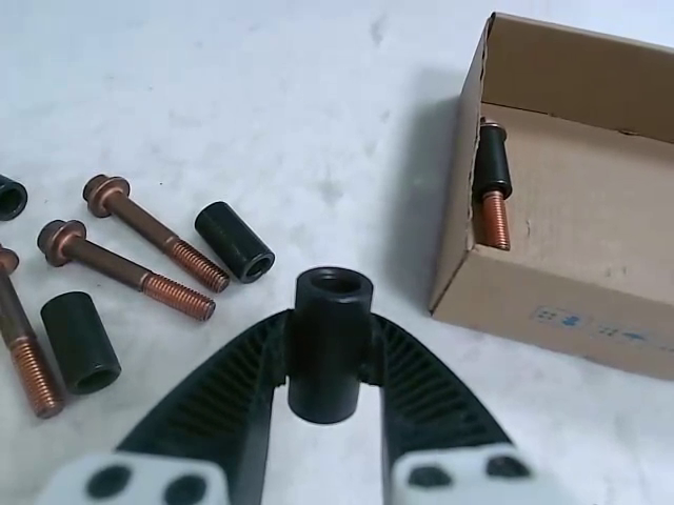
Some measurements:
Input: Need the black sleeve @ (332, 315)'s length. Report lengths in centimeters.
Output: 4.0 centimeters
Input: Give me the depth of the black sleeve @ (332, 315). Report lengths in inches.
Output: 4.4 inches
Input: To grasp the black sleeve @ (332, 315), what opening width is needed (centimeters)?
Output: 2.4 centimeters
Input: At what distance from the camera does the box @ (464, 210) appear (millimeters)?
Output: 158 millimeters
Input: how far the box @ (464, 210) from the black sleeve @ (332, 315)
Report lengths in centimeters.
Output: 7.0 centimeters
